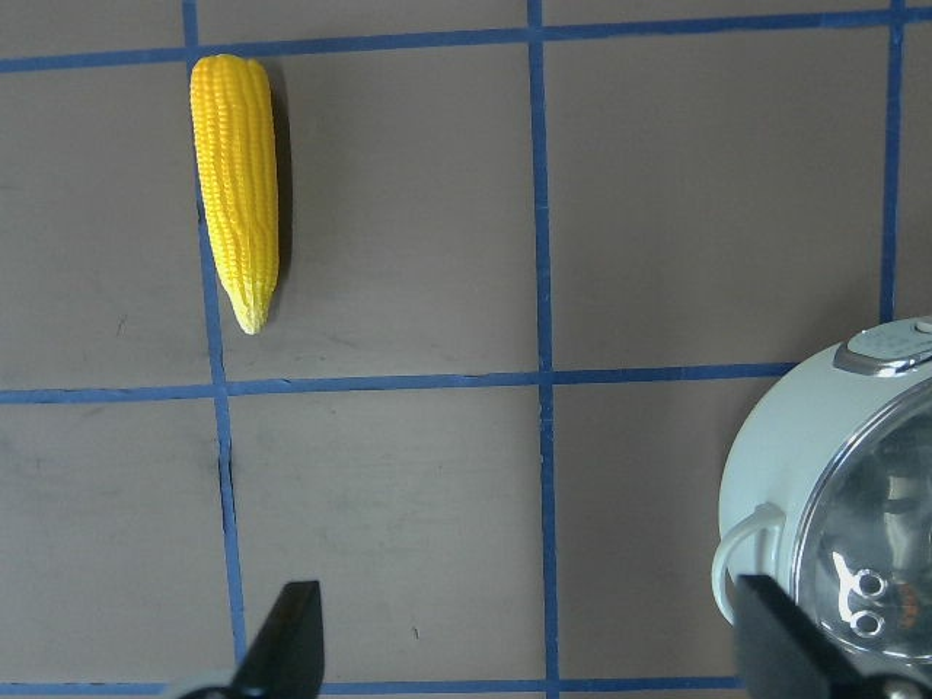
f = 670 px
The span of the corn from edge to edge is 5 cm.
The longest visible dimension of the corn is 18 cm.
